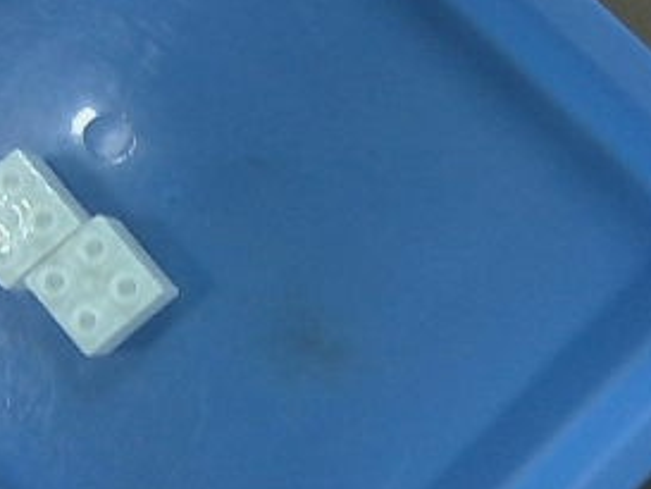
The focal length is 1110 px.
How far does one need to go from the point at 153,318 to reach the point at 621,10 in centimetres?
18.2

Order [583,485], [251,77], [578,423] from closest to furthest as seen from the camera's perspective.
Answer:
[583,485]
[578,423]
[251,77]

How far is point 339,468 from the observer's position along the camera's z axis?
357 mm

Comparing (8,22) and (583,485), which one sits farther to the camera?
(8,22)

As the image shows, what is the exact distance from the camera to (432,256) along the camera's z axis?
0.357m

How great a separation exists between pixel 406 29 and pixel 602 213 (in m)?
0.087

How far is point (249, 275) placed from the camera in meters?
0.365

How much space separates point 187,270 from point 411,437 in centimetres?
9.1

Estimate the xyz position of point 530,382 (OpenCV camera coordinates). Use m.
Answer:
(0.066, 0.044, 0.350)

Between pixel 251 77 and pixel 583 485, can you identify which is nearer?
pixel 583 485

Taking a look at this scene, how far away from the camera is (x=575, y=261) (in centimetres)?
35.1

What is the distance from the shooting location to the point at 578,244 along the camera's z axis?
1.152 feet

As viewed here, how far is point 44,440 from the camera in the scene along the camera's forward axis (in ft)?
1.216

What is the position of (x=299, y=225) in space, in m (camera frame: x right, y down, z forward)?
(-0.008, -0.006, 0.364)

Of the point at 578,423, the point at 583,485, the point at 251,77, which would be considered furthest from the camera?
the point at 251,77

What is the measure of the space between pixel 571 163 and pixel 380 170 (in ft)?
0.202

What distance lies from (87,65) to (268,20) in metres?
0.062

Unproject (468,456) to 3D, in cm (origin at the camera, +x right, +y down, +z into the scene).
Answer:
(4.6, 6.8, 35.1)

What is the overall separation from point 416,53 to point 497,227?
6.2cm

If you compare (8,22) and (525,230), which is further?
(8,22)

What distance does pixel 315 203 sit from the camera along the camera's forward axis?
1.194 feet

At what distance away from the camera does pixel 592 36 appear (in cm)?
32.2

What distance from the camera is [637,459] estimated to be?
0.315 meters
